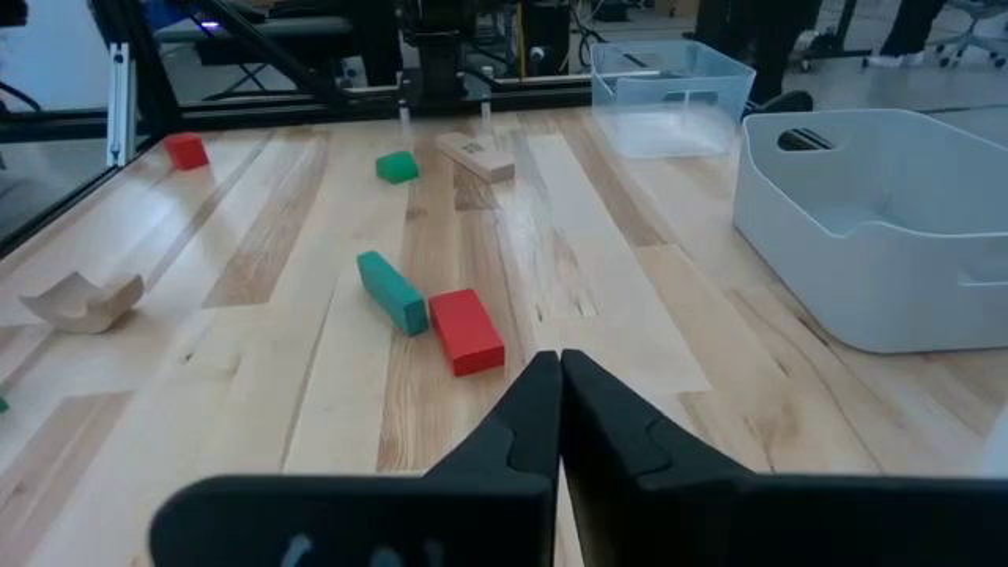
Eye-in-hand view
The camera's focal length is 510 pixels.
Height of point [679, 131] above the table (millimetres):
29
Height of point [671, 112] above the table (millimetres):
50
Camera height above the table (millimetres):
206
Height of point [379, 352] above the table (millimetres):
0
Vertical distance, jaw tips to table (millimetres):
128
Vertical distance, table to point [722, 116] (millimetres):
43
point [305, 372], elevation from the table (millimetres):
0
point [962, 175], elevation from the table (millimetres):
62
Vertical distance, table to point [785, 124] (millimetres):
77
